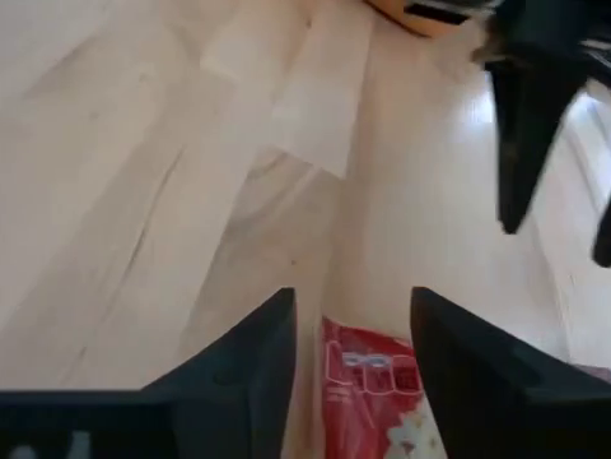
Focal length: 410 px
How far is the surface at (17, 250) from where the picture was taken? Answer: approximately 13.0 cm
Tell me the distance from the viewpoint to the surface at (185, 279). Answer: approximately 14.6 cm
From the camera, how far is the surface at (219, 260)? Answer: approximately 15.6 cm
